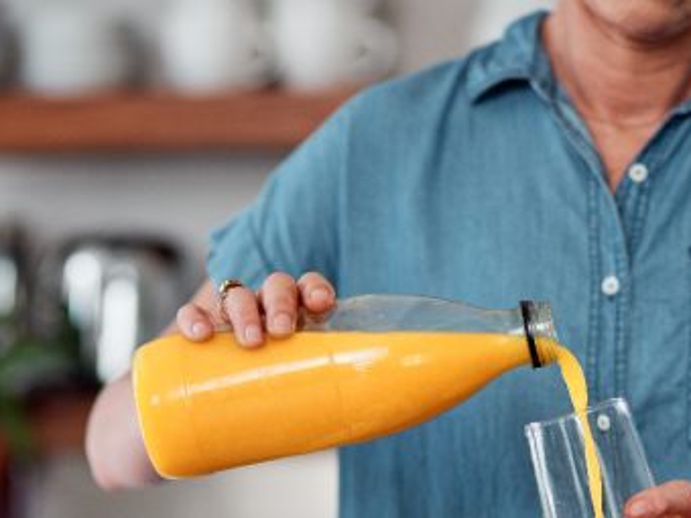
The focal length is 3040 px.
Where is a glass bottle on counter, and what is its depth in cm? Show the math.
Position in the image: (328, 380)
Edge pixels: (141, 421), (555, 332)
Span in pixels = sqrt((555 - 141)^2 + (421 - 332)^2) = 423 px
True span ≈ 25.8 cm
Distance from the camera = focal length * true span / span in pixels = 3040 * 25.8 / 423 = 185.4 cm
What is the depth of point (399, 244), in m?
2.15
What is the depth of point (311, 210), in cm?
217.0
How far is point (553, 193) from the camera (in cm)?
213.7
